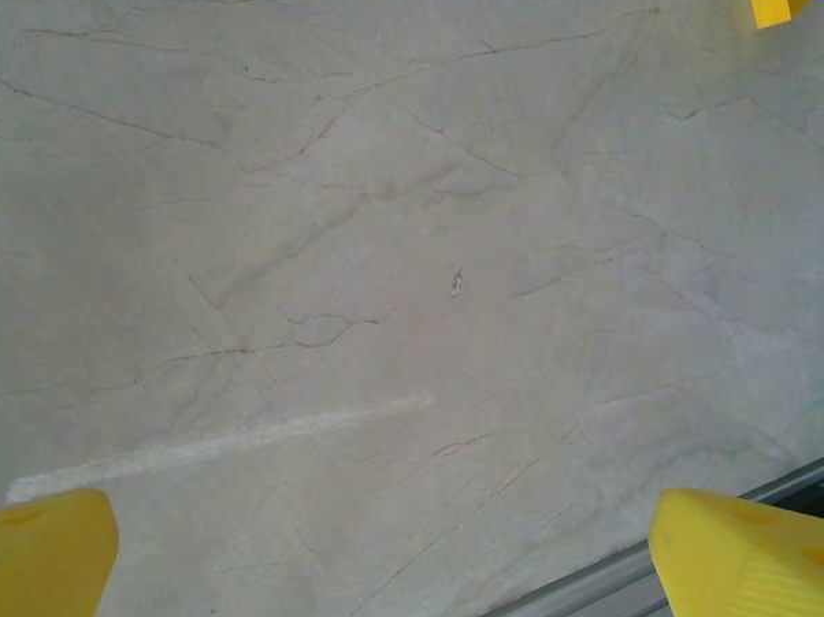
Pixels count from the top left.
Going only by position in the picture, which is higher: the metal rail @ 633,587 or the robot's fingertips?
the robot's fingertips
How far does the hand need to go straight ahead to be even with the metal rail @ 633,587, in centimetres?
14.5 centimetres
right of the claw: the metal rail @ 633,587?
yes
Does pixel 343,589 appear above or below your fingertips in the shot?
below
